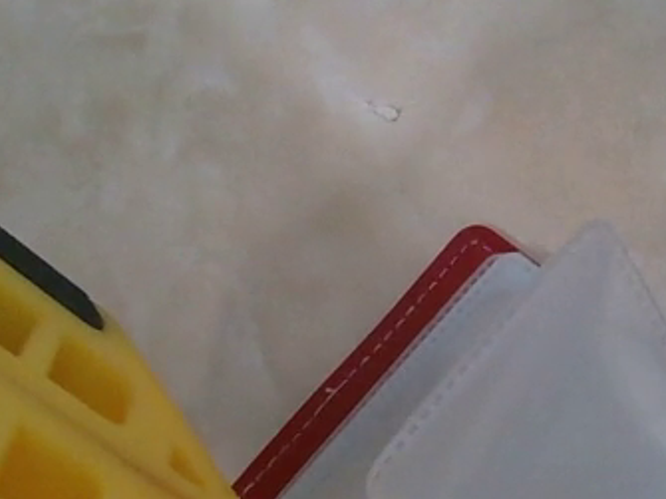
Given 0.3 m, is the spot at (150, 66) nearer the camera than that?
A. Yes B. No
A
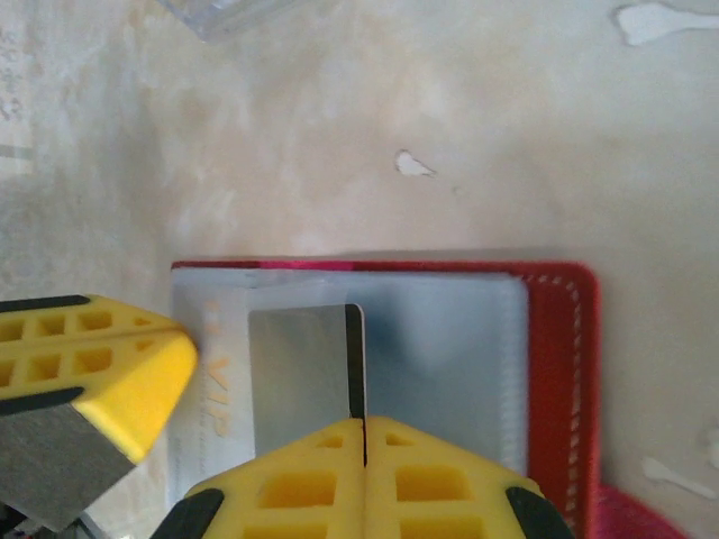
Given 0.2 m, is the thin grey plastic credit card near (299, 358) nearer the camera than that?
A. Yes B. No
A
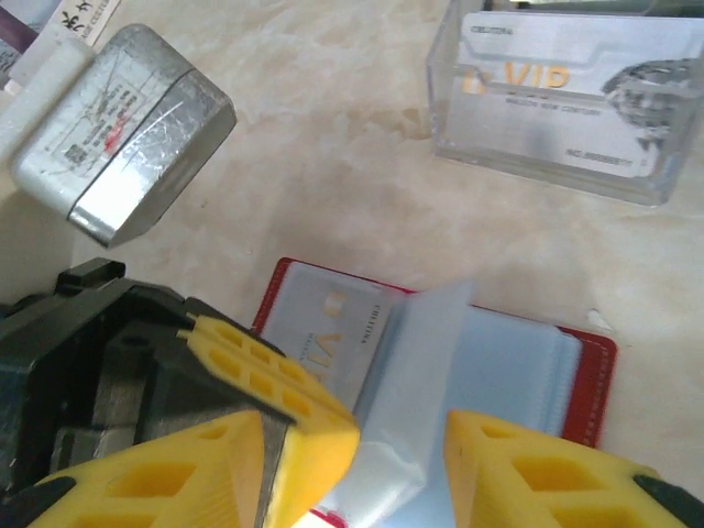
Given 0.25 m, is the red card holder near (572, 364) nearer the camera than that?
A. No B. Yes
B
